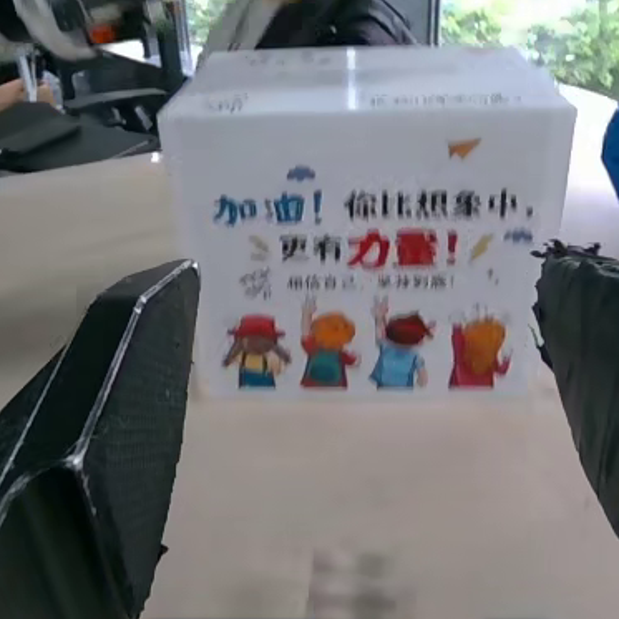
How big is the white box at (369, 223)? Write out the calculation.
Real size ≈ 15.5 cm
Endpoints: (180, 227), (560, 219)
Apparent size = √((560 - 180)² + (227 - 219)²) = 380 px
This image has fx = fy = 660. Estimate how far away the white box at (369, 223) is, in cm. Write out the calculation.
Depth = focal length × real size / apparent size = 660 × 15.5 / 380 = 26.9 cm
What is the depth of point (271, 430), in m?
0.293
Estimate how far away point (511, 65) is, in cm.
29.1
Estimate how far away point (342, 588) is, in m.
0.225
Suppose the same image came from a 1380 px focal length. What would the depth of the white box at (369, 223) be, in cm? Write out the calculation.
Depth = focal length × real size / apparent size = 1380 × 15.5 / 380 = 56.3 cm
